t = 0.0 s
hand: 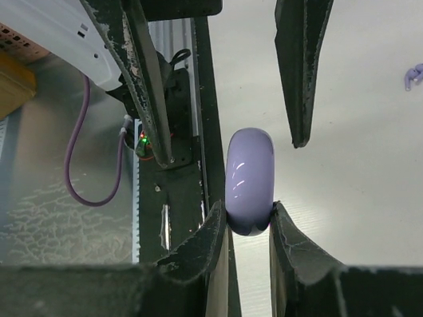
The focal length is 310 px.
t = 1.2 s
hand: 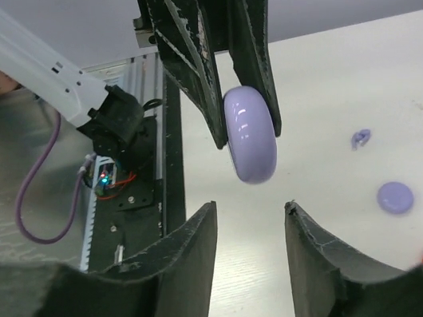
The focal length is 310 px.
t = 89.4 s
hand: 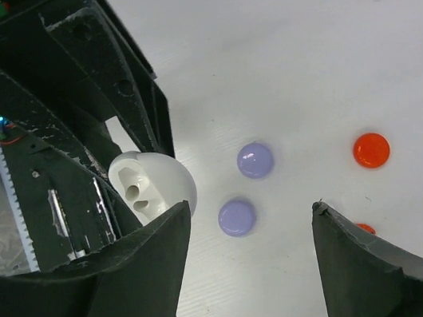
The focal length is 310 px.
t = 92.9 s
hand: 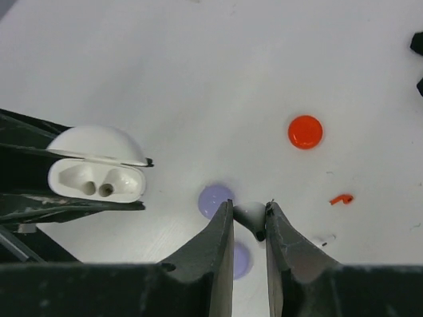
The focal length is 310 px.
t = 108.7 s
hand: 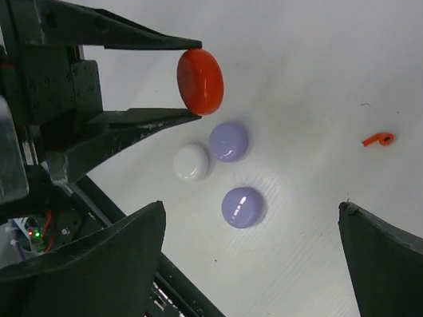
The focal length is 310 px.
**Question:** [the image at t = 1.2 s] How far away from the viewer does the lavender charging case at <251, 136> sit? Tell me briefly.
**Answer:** Approximately 13.6 cm.

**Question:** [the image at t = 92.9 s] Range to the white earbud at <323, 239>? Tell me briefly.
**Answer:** The depth is 42.7 cm.

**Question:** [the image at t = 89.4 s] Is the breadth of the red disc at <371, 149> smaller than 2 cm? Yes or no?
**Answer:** no

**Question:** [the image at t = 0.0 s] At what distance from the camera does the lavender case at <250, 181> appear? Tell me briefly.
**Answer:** Estimated at 12.0 cm.

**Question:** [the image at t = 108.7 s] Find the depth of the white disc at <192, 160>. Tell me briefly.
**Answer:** Roughly 40.5 cm from the viewpoint.

